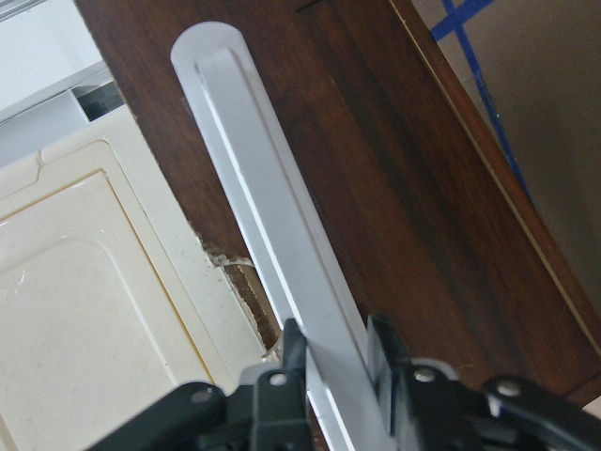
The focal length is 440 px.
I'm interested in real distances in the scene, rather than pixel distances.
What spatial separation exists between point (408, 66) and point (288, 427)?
10.94 inches

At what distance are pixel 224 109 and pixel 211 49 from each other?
0.024 meters

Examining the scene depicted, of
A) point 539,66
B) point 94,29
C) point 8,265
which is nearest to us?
point 94,29

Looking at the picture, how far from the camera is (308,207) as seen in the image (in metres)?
0.158

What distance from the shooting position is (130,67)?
204 millimetres

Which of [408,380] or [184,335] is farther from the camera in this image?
[184,335]

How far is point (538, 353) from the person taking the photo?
0.970 feet

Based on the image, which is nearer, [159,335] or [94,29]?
[94,29]

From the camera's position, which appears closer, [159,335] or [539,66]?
[539,66]

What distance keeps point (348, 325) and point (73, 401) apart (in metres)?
0.231

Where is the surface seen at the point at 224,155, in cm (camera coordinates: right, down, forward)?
(-3.0, -2.5, 15.9)

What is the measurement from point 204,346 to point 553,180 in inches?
9.76

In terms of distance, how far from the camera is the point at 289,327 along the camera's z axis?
148 mm

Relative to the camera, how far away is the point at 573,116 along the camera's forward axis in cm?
23.4

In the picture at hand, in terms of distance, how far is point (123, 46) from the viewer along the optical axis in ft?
0.669

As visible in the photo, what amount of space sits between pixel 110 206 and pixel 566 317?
319mm

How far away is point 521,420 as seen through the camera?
9.8 cm

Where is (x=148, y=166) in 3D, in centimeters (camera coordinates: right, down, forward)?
(-10.8, -3.9, 29.9)

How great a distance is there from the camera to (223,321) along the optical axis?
0.959ft

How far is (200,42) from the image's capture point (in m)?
0.156

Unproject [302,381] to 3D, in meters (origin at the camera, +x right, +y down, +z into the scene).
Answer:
(-0.001, 0.040, 0.111)

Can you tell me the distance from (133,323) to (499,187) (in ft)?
0.868

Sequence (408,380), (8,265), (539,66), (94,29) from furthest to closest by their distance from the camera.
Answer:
1. (8,265)
2. (539,66)
3. (94,29)
4. (408,380)
